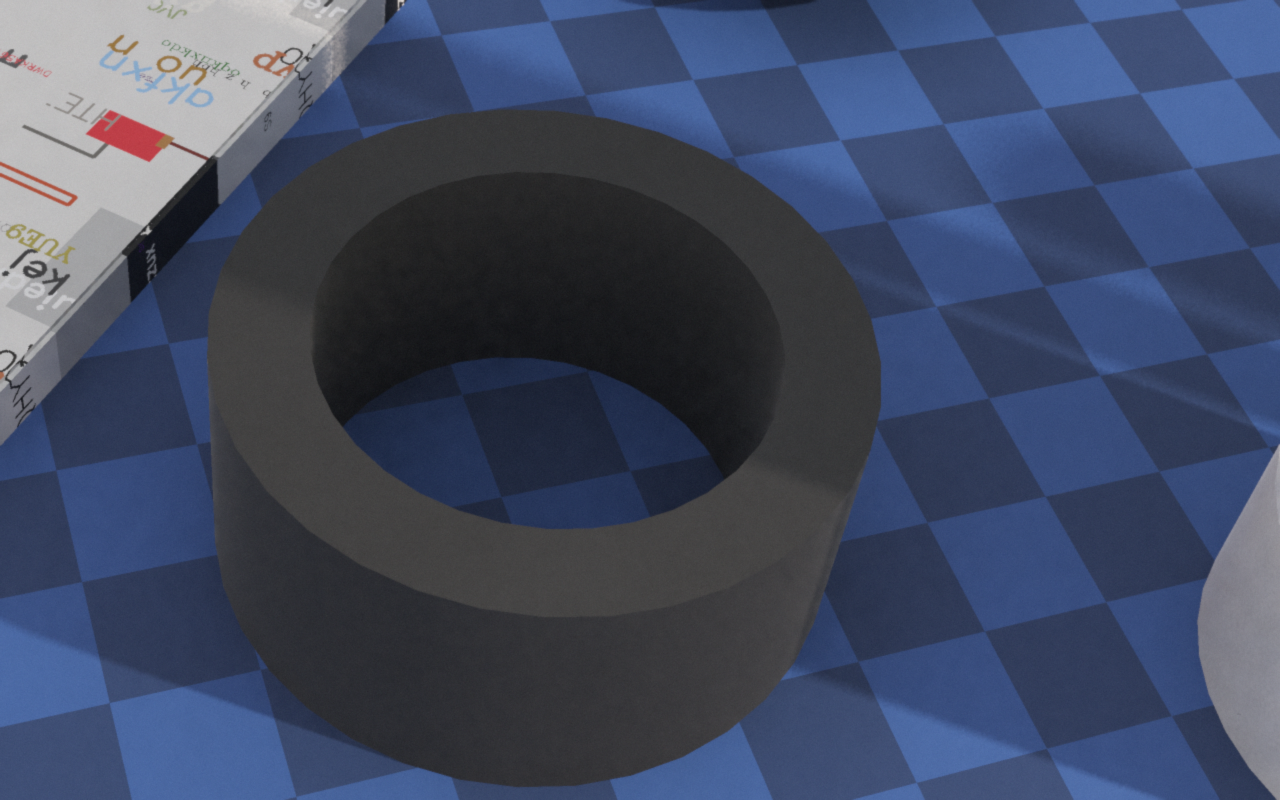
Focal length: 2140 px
Q1. how much further back is pixel (984, 26) compared to pixel (1172, 595)
A1. Behind pixel (1172, 595), at a greater camera distance, sits pixel (984, 26), by 99 millimetres.

Q2. please estimate depth for pixel (575, 173)
A2. The depth of pixel (575, 173) is 366 millimetres.

Q3. What's the depth to pixel (835, 387)?
A3. In camera coordinates, pixel (835, 387) has a depth of 342 millimetres.

Q4. From where this photo was taken, how far away is pixel (708, 548)?
A4. Judging by eye, pixel (708, 548) is 318 millimetres from the camera.

Q5. From the camera's point of view, is pixel (643, 774) more than 200 millimetres away?
A5. yes

Q6. What's the straight distance from pixel (984, 26) over to pixel (835, 387)?
A6. The vector from pixel (984, 26) to pixel (835, 387) has a length of 170 millimetres.

Q7. Tell me how far into the scene pixel (415, 166) sits, measured from the camera.
A7. The depth at pixel (415, 166) is 363 millimetres.

